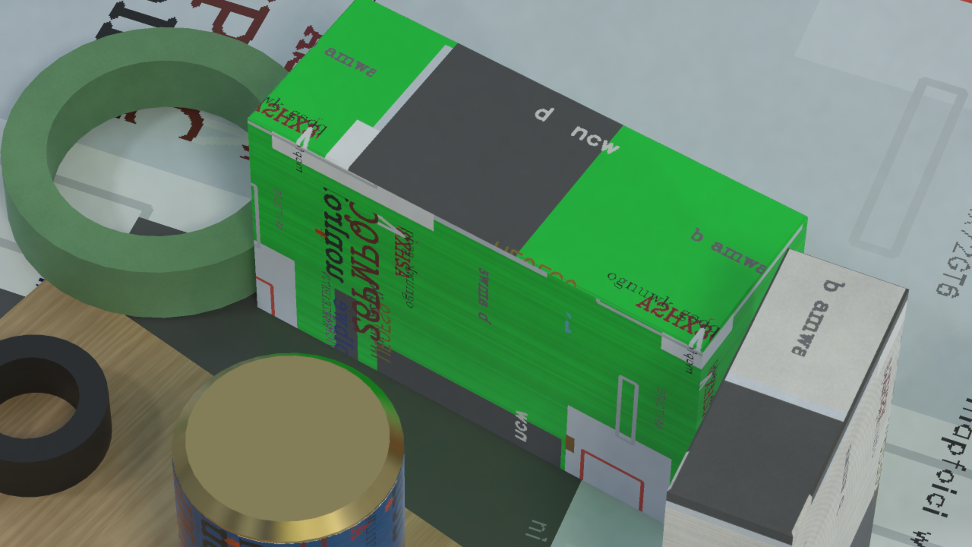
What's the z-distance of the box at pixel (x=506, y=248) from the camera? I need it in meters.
1.21
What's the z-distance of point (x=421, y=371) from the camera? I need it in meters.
1.28
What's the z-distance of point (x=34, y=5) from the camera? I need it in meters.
1.40
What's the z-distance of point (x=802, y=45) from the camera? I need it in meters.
1.39
